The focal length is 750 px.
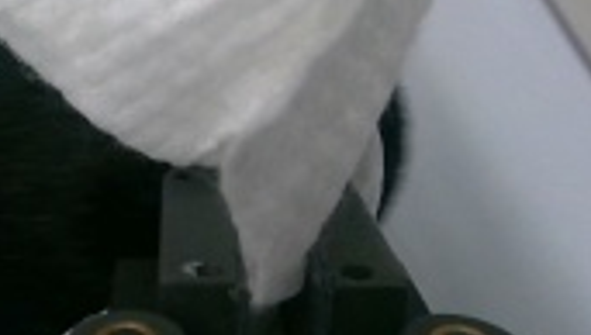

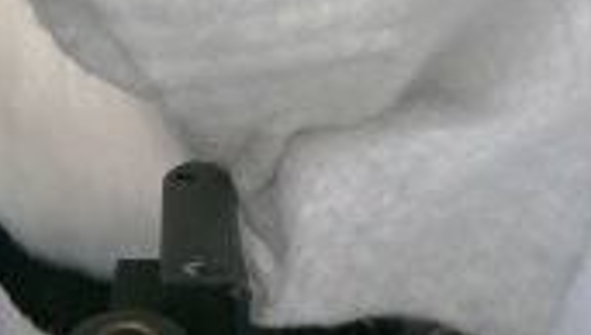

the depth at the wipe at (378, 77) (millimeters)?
86 mm
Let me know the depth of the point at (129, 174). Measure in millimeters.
106 mm
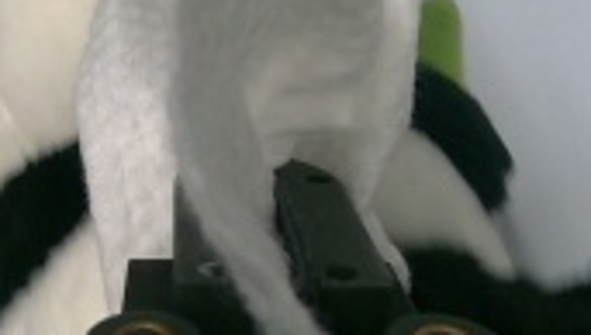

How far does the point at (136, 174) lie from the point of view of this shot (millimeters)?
104 mm
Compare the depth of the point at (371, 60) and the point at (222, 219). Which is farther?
the point at (371, 60)
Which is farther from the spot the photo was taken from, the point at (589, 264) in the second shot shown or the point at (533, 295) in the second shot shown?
the point at (589, 264) in the second shot shown
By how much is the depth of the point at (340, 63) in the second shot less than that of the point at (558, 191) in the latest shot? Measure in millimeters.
176 mm
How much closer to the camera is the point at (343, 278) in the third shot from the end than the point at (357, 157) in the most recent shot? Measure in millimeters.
55 mm
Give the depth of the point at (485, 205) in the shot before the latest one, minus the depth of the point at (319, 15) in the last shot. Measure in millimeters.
-37 mm
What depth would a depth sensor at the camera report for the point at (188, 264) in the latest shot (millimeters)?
84 mm
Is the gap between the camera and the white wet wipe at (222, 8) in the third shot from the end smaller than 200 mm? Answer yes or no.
yes
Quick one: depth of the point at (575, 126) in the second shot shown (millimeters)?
81 mm
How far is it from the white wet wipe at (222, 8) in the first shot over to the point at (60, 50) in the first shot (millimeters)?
20 mm
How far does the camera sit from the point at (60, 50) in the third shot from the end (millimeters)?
85 mm
